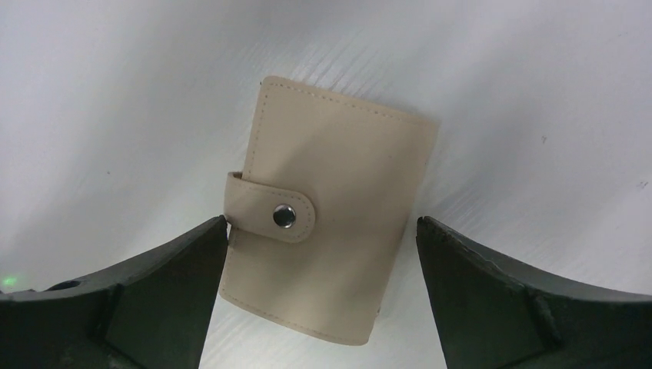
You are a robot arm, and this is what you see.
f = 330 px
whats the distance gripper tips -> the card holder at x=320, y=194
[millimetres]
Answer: 19 millimeters.
